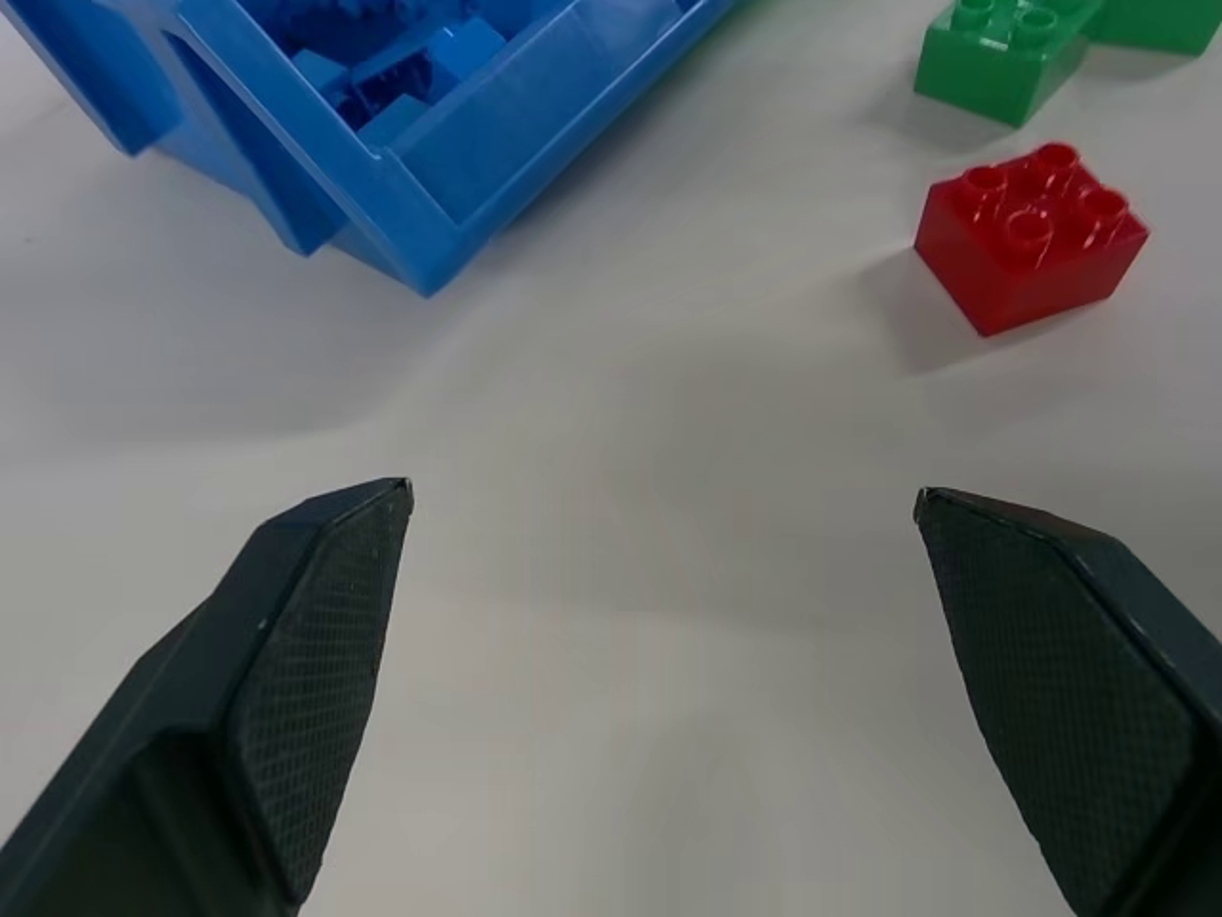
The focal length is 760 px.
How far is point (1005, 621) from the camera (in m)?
0.080
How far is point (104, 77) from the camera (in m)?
0.226
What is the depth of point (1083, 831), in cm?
6.8
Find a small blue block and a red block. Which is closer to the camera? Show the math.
Small blue block: at (461, 48), depth ≈ 21.2 cm
Red block: at (1024, 237), depth ≈ 16.0 cm
Depths: 16.0 < 21.2
Closer: red block
